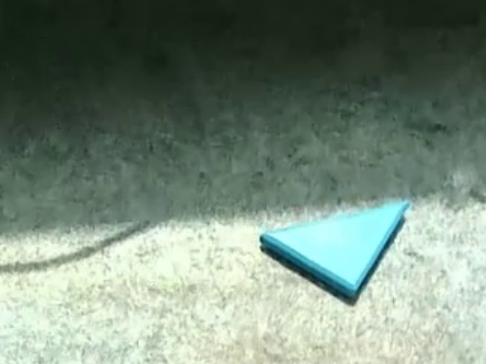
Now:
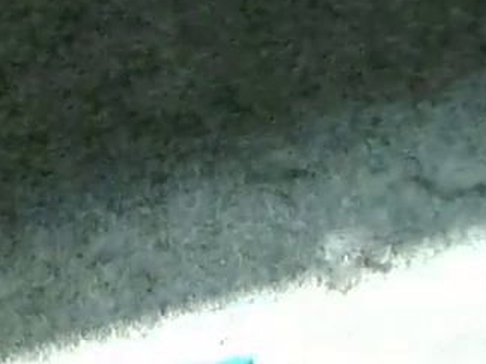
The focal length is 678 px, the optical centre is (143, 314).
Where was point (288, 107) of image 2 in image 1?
[440, 84]
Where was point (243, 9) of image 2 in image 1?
[421, 11]
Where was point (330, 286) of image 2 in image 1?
[447, 205]
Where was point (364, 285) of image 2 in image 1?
[470, 209]
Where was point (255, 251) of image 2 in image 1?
[403, 174]
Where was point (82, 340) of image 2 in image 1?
[283, 212]
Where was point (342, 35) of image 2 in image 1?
[484, 42]
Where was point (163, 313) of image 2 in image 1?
[338, 205]
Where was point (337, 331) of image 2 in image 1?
[447, 232]
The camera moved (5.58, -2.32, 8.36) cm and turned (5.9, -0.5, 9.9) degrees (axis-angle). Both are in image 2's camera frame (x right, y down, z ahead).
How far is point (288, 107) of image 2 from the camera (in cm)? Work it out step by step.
Match in image 1: (440, 84)
Lens distortion: small
With the camera's turn undone = (440, 84) rotated by (-5.9, 0.5, -9.9) degrees = (400, 112)
Parallax in x = 400 − 288 = 112 px
Pixels from centre = 400 − 143 = 257 px
Depth = (focal length × move right − pixels from centre × move ahead) / parallax = (678 × 5.58 − 257 × 8.36) / 112 = (3783.24 − 2148.52) / 112 = 1634.72 / 112 = 14.6 cm
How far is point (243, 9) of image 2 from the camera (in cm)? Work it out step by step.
Match in image 1: (421, 11)
Lens distortion: small
With the camera's turn undone = (421, 11) rotated by (-5.9, 0.5, -9.9) degrees = (368, 49)
Parallax in x = 368 − 243 = 125 px
Pixels from centre = 368 − 143 = 225 px
Depth = (focal length × move right − pixels from centre × move ahead) / parallax = (678 × 5.58 − 225 × 8.36) / 125 = (3783.24 − 1881) / 125 = 1902.24 / 125 = 15.2 cm
